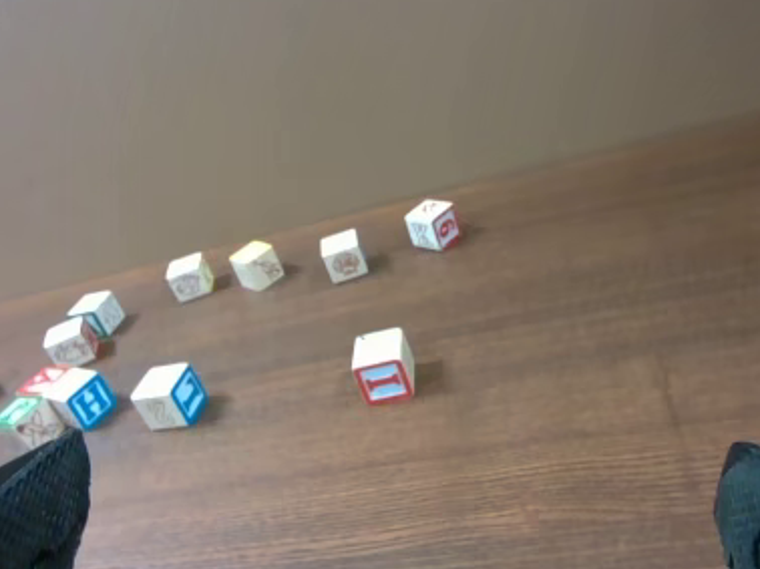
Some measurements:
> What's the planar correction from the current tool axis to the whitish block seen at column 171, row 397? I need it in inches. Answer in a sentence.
The sideways and vertical offset from the gripper's axis to the whitish block seen at column 171, row 397 is 5.8 in left and 7.6 in down.
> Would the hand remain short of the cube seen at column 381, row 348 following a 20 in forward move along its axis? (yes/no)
no
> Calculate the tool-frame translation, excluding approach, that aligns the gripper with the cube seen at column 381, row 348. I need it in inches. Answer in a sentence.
To line the gripper up with the cube seen at column 381, row 348 in its own frame, it should move 0.6 in left and 5.9 in down.
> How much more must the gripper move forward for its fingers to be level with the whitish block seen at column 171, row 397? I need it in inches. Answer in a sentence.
Only counting the approach direction, the whitish block seen at column 171, row 397 is forward of the fingertip plane by 10.1 in.
